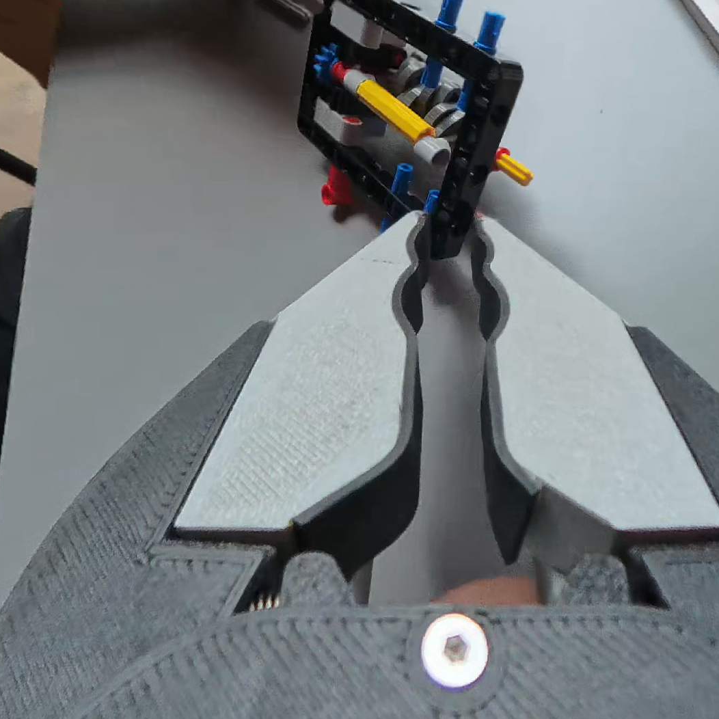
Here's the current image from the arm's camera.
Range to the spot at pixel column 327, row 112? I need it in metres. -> About 0.172 m.
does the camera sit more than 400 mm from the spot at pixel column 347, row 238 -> Nope
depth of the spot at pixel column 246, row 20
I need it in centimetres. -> Roughly 24.8 cm from the viewpoint.
